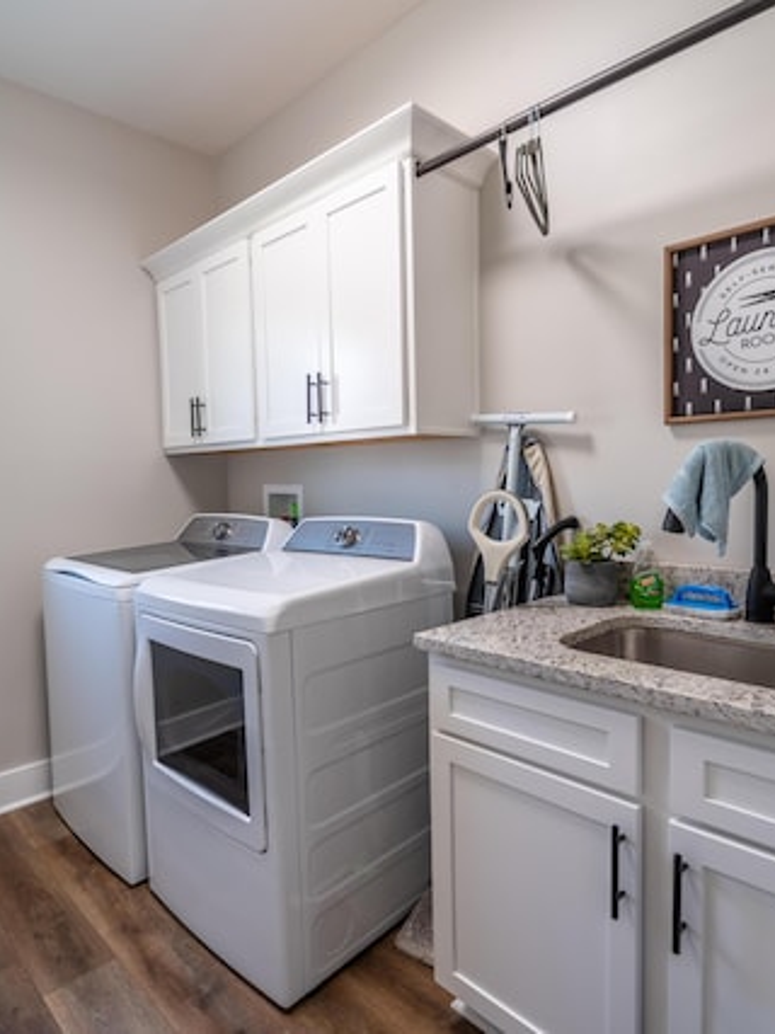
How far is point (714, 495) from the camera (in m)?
1.34
